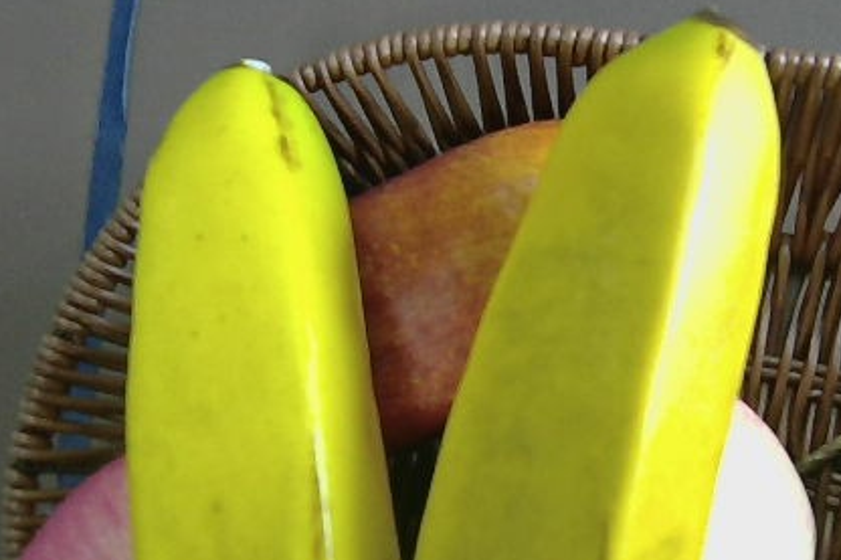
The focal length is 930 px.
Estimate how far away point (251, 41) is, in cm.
26.6
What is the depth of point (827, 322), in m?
0.228
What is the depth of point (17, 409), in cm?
27.3
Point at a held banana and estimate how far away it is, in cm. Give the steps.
Location: (593, 423)
Endpoints: (464, 382), (728, 431)
Apparent size = √((728 − 464)² + (431 − 382)²) = 269 px
Real size ≈ 4.0 cm
Depth = focal length × real size / apparent size = 930 × 4.0 / 269 = 13.8 cm
